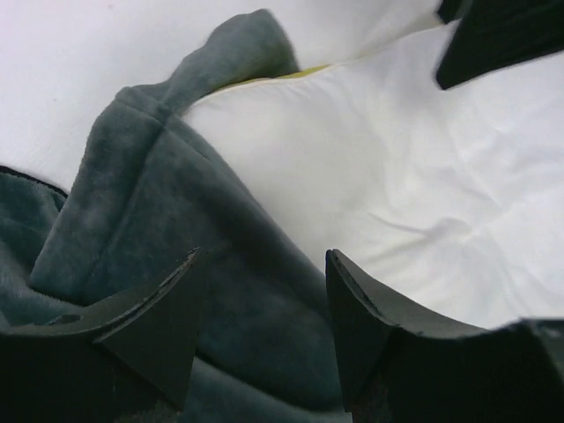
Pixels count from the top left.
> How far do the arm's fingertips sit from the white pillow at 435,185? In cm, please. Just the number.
21.0
